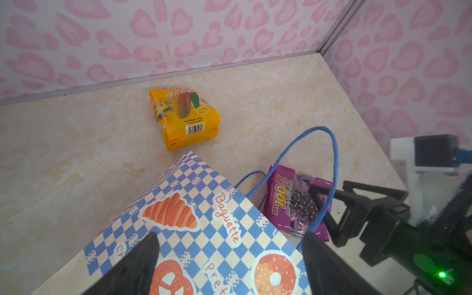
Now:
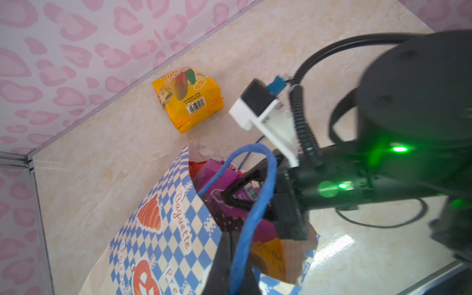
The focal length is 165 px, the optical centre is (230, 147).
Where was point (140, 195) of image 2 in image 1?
[95, 209]
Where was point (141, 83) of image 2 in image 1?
[132, 85]
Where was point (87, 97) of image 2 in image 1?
[57, 75]
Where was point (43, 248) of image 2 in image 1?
out of view
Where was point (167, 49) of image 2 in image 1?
[171, 64]
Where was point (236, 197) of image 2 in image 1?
hidden
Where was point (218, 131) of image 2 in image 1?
[206, 158]
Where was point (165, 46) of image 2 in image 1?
[170, 61]
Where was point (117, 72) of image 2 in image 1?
[108, 63]
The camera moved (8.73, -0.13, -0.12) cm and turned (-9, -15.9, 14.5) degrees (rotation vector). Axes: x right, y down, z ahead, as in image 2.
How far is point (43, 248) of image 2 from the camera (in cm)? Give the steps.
Match in image 1: out of view, so can't triangulate
Depth ≈ 50.3 cm
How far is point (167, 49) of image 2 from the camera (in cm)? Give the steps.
Match in image 1: (171, 64)
Lens distortion: small, but non-square pixels can throw off triangulation
Depth ≈ 50.4 cm
